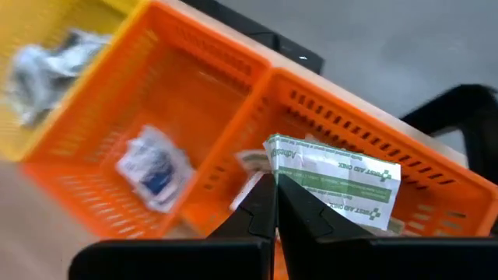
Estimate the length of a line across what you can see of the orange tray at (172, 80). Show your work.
Physical span ~ 15.4 cm
Opposite edges: (80, 220), (203, 25)
Apparent span = sqrt((203 - 80)**2 + (220 - 25)**2) = 231 px
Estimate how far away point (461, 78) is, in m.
1.03
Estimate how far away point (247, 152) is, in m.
0.18
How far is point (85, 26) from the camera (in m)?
0.25
